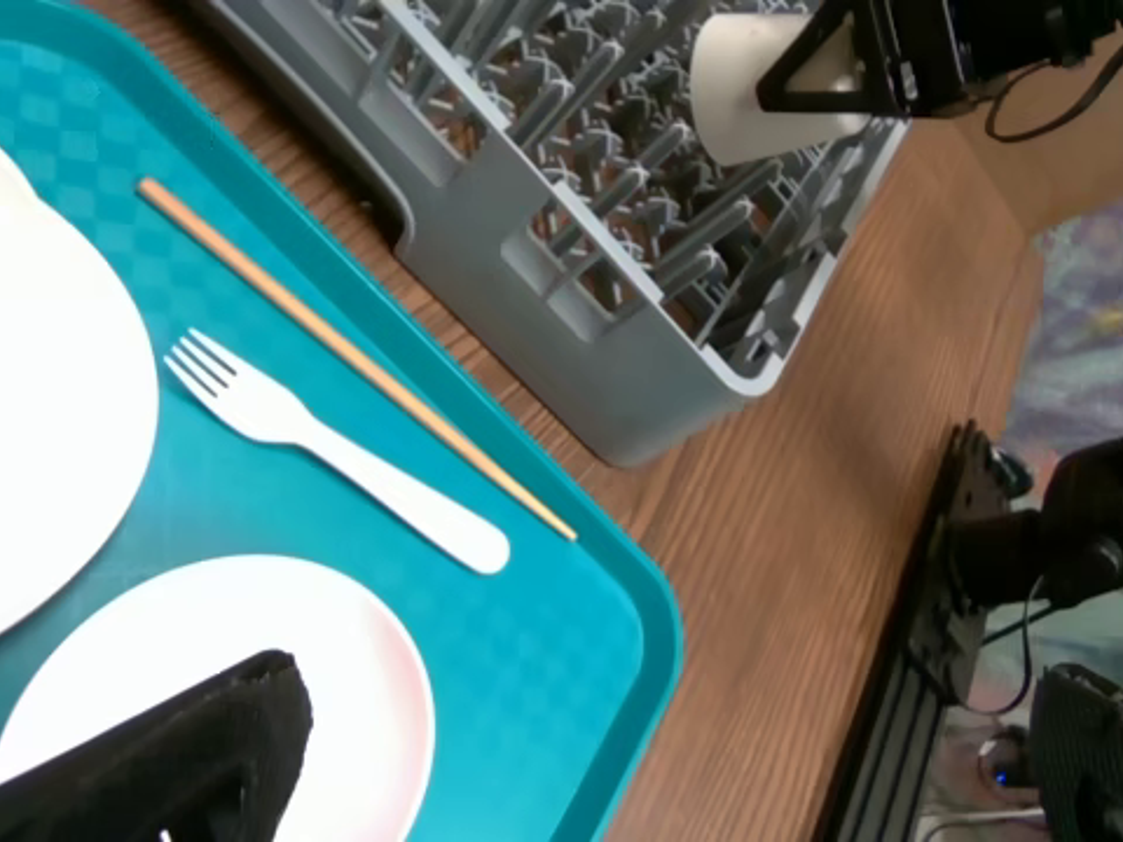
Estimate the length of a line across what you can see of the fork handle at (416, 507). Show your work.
Physical span ≈ 10.1 cm
Edge pixels: (304, 440), (504, 560)
Apparent span = sqrt((504 - 304)^2 + (560 - 440)^2) = 233 px
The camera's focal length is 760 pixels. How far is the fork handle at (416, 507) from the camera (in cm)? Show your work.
Depth = focal length * physical span / apparent span = 760 * 10.1 / 233 = 32.9 cm
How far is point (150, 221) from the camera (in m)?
0.304
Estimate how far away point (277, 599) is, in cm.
26.3
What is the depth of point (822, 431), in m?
0.552
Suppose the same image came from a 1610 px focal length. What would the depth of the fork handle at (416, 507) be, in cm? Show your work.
Depth = focal length * physical span / apparent span = 1610 * 10.1 / 233 = 69.8 cm
